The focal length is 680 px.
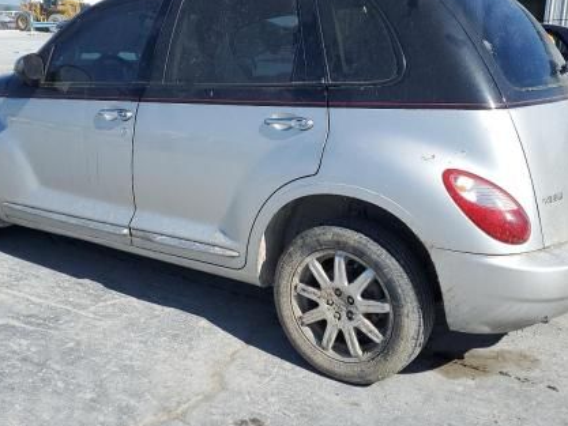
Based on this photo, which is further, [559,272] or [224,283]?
[224,283]

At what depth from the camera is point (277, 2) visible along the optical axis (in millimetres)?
3295

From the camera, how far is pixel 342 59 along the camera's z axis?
10.0 feet

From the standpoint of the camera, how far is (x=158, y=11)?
12.1ft

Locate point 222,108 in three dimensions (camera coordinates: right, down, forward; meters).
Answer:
(-0.30, -0.52, 3.33)

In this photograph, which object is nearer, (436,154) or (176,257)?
(436,154)

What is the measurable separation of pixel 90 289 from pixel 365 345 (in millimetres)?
1830

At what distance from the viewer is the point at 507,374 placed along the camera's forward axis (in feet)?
10.8

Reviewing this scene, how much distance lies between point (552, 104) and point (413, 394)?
1448 mm

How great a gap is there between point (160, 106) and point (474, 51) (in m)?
1.63

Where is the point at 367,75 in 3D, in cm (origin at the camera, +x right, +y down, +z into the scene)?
(37, -61, 299)

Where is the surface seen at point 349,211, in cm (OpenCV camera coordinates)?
(30, -1, 316)

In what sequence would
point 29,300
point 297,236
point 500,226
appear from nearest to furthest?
1. point 500,226
2. point 297,236
3. point 29,300

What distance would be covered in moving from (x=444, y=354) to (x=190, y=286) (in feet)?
5.25

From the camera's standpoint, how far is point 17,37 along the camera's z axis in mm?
39819

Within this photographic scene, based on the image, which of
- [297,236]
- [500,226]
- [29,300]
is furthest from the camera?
[29,300]

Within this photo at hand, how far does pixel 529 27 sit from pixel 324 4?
41.8 inches

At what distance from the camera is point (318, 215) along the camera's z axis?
326 centimetres

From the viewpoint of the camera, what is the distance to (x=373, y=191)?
9.43 ft

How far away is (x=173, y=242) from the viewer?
3591 mm

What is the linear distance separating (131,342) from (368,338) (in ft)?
4.00

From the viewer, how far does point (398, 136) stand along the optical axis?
2.86m

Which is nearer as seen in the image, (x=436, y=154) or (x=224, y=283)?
(x=436, y=154)
